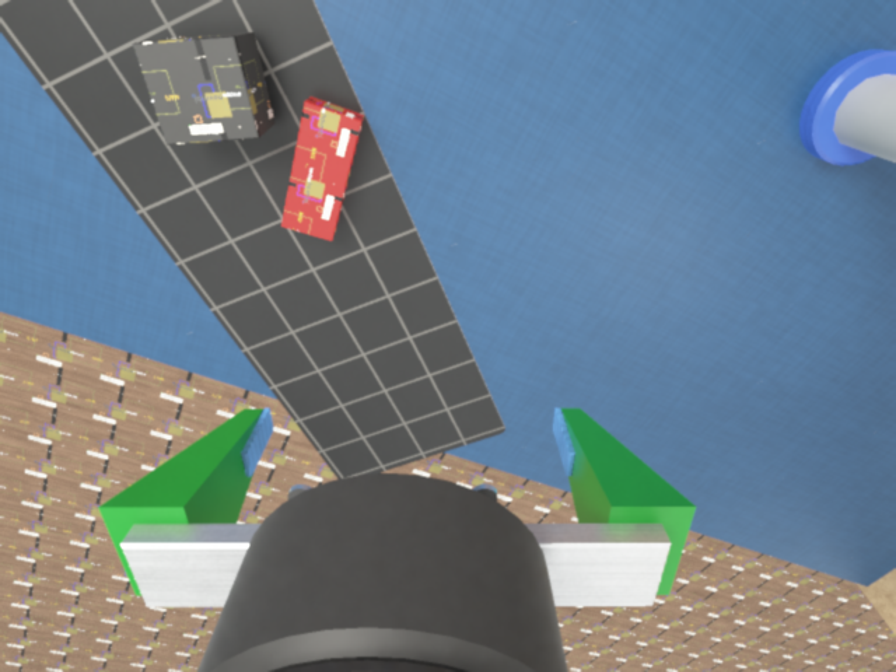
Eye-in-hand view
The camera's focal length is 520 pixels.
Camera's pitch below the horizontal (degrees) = 57°
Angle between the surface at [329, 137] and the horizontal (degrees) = 0°
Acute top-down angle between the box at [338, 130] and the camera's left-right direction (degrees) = 71°
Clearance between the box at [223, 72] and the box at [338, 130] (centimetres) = 2.4 cm
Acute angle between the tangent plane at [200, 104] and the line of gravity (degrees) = 90°
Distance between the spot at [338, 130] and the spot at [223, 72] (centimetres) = 8.9 cm
